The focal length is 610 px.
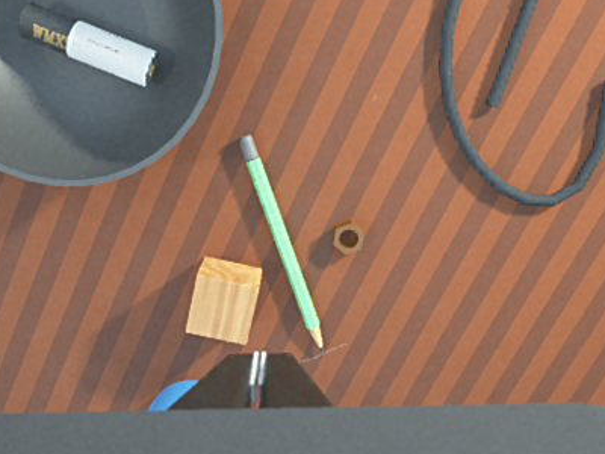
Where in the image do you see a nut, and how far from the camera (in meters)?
[354,244], 0.347 meters

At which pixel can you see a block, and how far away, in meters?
[224, 300], 0.324 meters

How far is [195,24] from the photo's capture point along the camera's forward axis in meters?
0.30

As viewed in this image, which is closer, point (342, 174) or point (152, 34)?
point (152, 34)

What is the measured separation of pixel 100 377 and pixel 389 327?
6.97 inches

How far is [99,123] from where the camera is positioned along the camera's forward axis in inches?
12.65

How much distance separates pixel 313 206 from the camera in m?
0.35

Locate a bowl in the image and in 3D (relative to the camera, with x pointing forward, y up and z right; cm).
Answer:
(44, 88), at (32.2, 7.3, -13.5)

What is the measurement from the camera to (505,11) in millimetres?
323

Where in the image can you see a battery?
(86, 44)

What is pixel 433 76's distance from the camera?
330 millimetres

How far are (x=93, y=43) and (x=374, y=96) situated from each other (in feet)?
0.48

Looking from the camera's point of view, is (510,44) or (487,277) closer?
(510,44)

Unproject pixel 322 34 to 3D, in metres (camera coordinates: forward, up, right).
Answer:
(0.324, 0.101, 0.011)

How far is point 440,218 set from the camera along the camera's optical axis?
0.35m

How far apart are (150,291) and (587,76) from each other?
0.886 ft

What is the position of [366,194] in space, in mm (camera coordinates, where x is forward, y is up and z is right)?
(345, 18, 36)

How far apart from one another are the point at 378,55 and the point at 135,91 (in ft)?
0.43

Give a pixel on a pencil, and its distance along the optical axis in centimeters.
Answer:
(280,236), 34.3 centimeters

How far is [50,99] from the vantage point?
322 mm

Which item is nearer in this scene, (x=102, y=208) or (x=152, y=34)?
(x=152, y=34)

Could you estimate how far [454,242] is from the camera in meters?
0.35
